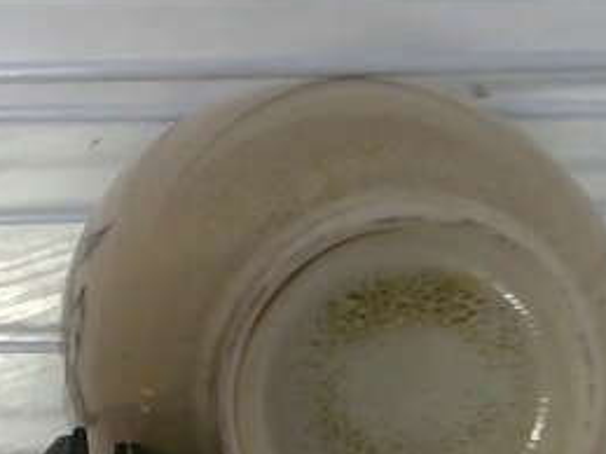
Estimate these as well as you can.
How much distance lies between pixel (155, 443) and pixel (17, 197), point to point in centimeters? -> It's about 9.9cm.
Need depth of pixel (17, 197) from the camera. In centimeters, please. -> It's roughly 21.6cm from the lens.
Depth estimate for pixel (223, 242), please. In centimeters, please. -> It's roughly 14.0cm from the lens.
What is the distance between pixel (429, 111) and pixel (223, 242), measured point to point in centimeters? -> My estimate is 3.9cm.
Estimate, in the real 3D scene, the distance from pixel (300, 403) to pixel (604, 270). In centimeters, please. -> ~5.5cm
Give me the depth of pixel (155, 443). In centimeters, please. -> I'd estimate 13.8cm.
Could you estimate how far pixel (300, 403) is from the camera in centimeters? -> The camera is 13.7cm from pixel (300, 403).
